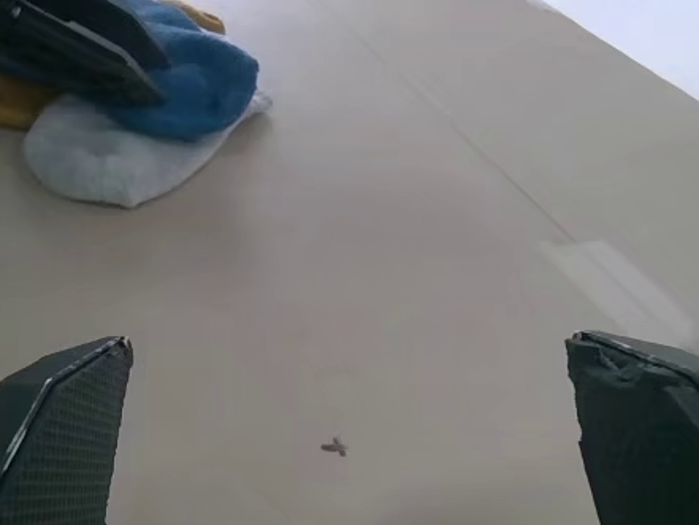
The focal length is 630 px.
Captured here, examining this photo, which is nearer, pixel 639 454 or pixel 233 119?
pixel 639 454

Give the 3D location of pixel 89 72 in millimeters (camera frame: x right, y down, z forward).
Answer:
(-116, -85, 272)

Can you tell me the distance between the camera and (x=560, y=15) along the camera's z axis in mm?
821

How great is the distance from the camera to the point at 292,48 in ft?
1.514

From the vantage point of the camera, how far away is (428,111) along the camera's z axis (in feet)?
1.464

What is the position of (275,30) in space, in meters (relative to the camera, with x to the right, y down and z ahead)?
(-0.057, -0.176, 0.479)

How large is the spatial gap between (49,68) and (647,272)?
32.7cm

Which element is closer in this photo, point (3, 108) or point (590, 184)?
point (3, 108)

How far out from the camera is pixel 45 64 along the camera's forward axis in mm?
268

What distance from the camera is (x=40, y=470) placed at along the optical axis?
0.064 m

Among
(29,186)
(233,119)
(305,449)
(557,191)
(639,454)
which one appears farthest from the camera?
(557,191)

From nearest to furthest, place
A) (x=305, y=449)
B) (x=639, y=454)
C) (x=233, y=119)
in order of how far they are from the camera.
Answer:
(x=639, y=454) → (x=305, y=449) → (x=233, y=119)

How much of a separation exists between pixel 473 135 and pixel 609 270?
137 millimetres

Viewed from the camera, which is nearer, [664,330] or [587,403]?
[587,403]

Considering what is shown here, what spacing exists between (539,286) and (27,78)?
0.861ft

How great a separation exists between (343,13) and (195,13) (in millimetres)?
189

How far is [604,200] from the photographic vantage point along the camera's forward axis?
16.51 inches

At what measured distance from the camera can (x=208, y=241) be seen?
0.260 metres

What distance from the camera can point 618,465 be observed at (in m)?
0.085

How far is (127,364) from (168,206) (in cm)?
18.0

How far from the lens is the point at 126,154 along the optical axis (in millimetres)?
275

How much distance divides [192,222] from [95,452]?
19.2cm

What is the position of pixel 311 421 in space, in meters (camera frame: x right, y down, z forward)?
(-0.013, 0.052, 0.201)
